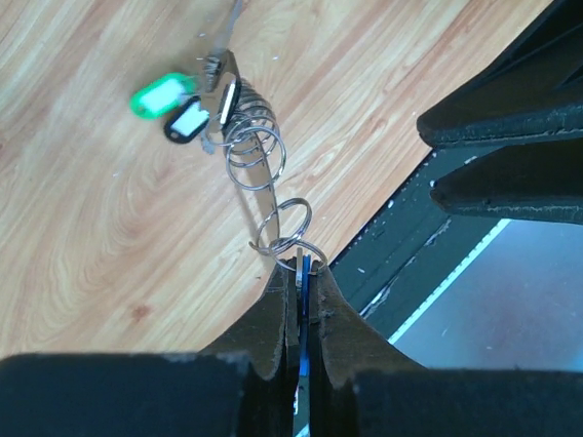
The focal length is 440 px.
pixel (x=387, y=150) further from lens than pixel (x=181, y=15)
a. Yes b. No
Answer:
a
pixel (x=551, y=334) further from lens than pixel (x=367, y=116)
a. No b. Yes
Answer:
b
pixel (x=96, y=199) further from lens than pixel (x=190, y=343)
a. No b. Yes
Answer:
a
How far does pixel (x=495, y=42) lie from the point of view of this shot?
a. 367 mm b. 715 mm
Answer:
a
From pixel (x=387, y=150), how far is pixel (x=495, y=42)?
a. 128 mm b. 201 mm
Answer:
a
